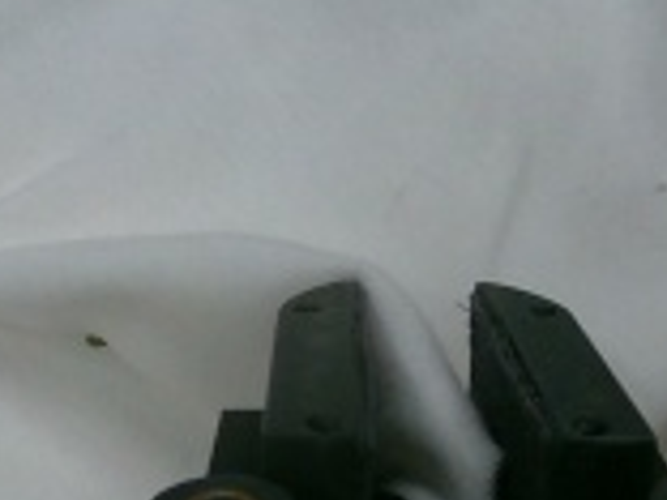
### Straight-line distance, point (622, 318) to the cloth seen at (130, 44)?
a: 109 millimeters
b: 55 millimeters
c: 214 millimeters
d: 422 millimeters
a

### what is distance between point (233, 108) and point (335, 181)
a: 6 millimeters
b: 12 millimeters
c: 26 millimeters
c

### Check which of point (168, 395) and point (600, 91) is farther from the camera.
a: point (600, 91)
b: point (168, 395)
a

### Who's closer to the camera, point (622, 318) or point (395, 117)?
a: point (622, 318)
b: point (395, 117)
a

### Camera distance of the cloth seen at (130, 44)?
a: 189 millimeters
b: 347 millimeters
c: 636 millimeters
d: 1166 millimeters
a

